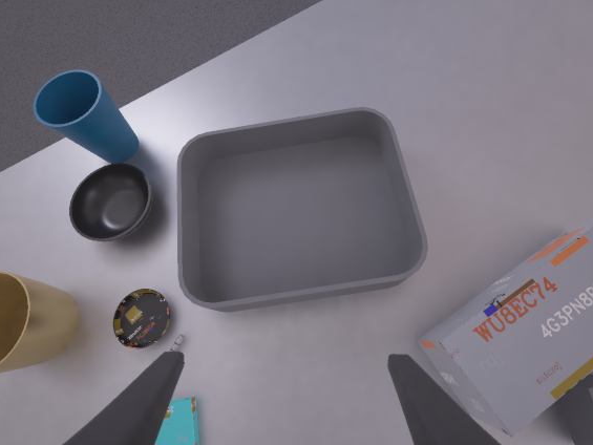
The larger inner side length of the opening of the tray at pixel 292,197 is 236 millimetres.
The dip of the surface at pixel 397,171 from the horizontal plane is 89 degrees.
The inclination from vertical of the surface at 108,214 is 89 degrees.
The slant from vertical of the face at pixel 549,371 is 90 degrees.
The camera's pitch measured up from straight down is 18 degrees.
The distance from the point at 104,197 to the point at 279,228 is 230 millimetres.
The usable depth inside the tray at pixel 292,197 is 54 millimetres.
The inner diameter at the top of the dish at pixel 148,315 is 59 millimetres.
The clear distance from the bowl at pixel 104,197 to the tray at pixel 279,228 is 42 millimetres.
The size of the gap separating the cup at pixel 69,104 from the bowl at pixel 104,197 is 16 millimetres.
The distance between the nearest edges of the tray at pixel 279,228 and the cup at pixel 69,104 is 90 millimetres.
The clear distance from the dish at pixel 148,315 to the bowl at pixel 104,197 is 62 millimetres.
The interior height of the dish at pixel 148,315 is 9 millimetres.
